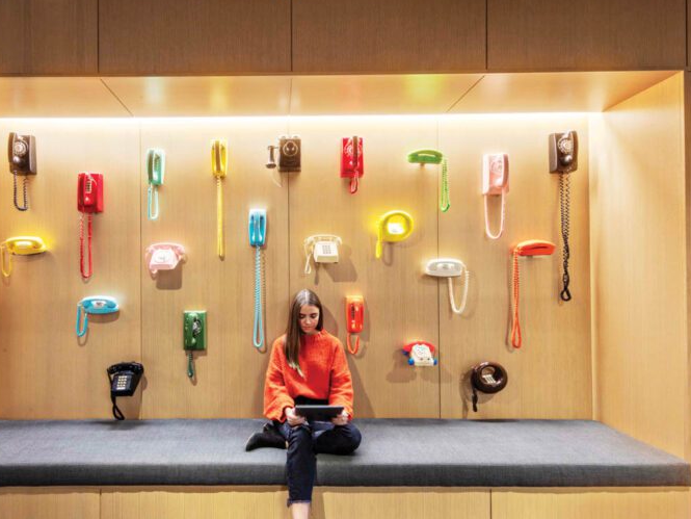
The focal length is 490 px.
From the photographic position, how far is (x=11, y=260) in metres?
2.98

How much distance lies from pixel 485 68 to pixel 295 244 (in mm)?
1469

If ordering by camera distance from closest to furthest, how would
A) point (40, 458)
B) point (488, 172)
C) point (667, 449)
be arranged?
point (40, 458)
point (667, 449)
point (488, 172)

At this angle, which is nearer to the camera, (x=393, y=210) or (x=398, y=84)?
(x=398, y=84)

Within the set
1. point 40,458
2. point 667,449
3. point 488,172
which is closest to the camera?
point 40,458

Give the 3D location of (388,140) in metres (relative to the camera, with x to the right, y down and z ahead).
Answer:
(0.26, -0.78, 3.31)

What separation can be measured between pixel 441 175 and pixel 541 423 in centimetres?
170

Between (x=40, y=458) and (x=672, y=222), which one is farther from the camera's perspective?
(x=672, y=222)

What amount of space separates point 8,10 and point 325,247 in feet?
7.09

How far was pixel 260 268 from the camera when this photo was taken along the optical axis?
3138 millimetres

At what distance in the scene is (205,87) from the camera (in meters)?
2.67

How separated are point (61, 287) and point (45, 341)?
0.37m

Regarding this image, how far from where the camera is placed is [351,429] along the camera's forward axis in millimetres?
2577

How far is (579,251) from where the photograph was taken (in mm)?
3432

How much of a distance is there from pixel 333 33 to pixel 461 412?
2.41m

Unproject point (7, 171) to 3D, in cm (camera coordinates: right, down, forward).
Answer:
(-225, -59, 302)

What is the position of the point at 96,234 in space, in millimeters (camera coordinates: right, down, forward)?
(-1659, -166, 3066)

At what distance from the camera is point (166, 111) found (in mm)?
3005

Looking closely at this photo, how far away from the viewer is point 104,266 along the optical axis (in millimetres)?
3058

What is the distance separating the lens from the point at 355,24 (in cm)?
263

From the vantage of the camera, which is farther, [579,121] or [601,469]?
[579,121]

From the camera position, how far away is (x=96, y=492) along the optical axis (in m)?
2.29

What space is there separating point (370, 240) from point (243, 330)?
1.02m
